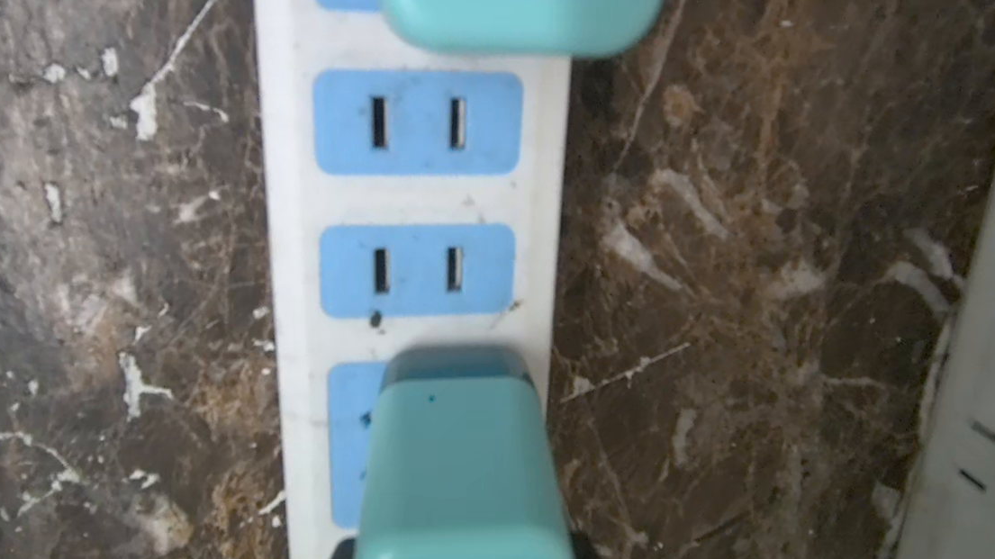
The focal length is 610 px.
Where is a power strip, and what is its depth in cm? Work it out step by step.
Pixel: (409, 142)
Edges: (265, 155), (564, 136)
Apparent size = √((564 - 265)² + (155 - 136)²) = 300 px
Actual size ≈ 5.0 cm
Distance from the camera = focal length × actual size / apparent size = 610 × 5.0 / 300 = 10.2 cm
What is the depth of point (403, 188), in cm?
10.1
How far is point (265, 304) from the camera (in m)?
0.134
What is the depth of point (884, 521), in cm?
17.3
